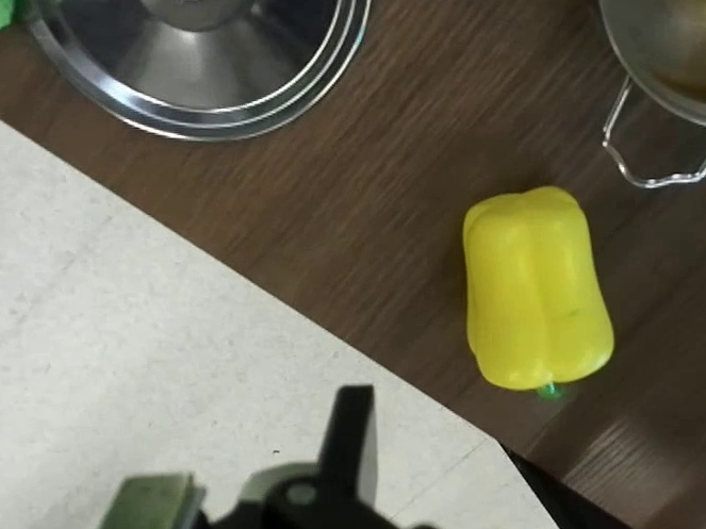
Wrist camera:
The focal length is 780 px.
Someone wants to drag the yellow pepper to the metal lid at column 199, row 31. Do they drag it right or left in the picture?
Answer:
left
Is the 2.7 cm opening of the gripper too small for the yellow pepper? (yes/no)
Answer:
yes
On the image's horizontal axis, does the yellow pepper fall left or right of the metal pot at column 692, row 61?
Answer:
left
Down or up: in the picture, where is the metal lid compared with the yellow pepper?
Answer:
up
